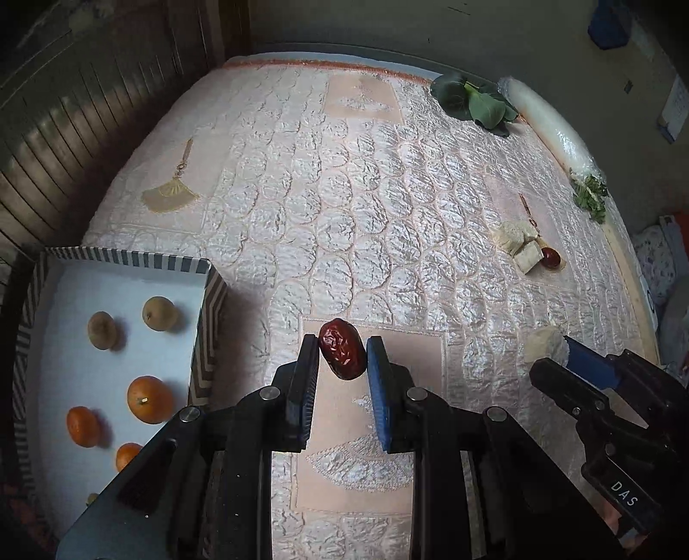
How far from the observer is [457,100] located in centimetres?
30.7

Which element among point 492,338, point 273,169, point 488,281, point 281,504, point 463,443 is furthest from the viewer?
point 273,169

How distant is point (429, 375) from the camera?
16.5 centimetres

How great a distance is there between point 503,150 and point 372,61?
293 mm

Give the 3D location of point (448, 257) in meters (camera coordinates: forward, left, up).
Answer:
(0.206, -0.089, 0.020)

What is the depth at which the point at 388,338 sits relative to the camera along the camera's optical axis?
172 mm

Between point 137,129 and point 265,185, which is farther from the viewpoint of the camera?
point 137,129

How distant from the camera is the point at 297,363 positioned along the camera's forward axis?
96 millimetres

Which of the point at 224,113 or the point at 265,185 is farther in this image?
the point at 224,113

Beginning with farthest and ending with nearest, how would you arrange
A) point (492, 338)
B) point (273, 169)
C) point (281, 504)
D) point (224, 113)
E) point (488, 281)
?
point (224, 113)
point (273, 169)
point (488, 281)
point (492, 338)
point (281, 504)

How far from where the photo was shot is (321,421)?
0.148 m

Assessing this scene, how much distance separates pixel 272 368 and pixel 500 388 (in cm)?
16.7

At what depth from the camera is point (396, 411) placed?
0.074m

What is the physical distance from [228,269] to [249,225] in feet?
0.138

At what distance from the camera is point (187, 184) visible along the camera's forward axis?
213 millimetres

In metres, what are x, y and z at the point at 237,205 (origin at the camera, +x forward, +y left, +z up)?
(0.203, 0.086, 0.064)

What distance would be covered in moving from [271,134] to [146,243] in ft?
0.554

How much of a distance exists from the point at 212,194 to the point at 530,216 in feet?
1.097

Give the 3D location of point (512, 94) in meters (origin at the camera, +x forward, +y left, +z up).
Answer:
(0.349, -0.346, 0.377)

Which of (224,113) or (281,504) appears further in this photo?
(224,113)

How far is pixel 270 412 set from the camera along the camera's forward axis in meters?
0.072

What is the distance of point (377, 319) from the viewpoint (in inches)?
6.96

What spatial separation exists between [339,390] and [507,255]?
7.58 inches
